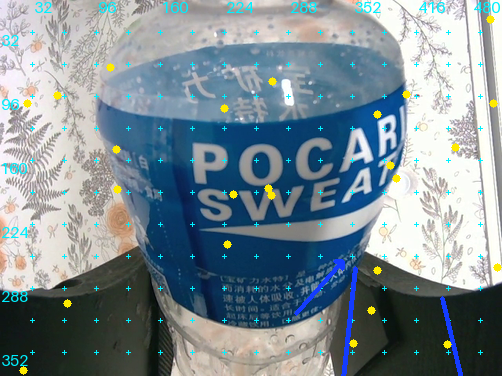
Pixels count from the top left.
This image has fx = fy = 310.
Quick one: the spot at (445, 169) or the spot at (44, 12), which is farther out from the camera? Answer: spot at (44, 12)
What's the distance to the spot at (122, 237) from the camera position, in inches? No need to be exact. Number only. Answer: 14
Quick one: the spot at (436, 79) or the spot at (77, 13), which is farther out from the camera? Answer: spot at (77, 13)
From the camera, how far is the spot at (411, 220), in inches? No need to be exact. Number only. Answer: 12
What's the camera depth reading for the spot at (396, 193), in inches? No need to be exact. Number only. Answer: 12
